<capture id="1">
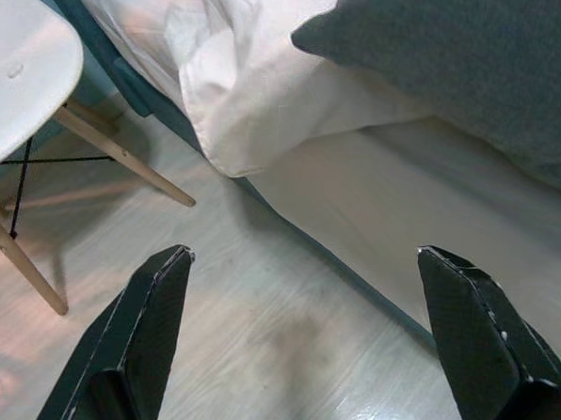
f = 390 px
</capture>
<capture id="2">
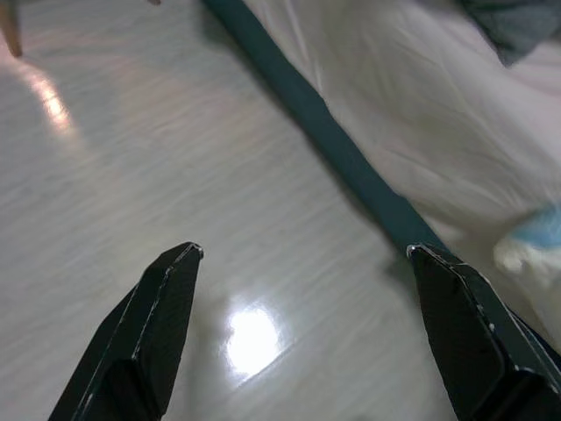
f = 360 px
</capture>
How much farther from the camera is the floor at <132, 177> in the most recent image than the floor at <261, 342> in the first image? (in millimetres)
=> 132
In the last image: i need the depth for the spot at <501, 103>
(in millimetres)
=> 444
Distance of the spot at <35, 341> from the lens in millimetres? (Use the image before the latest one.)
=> 774
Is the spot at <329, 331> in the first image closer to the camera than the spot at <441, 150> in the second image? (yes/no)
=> No
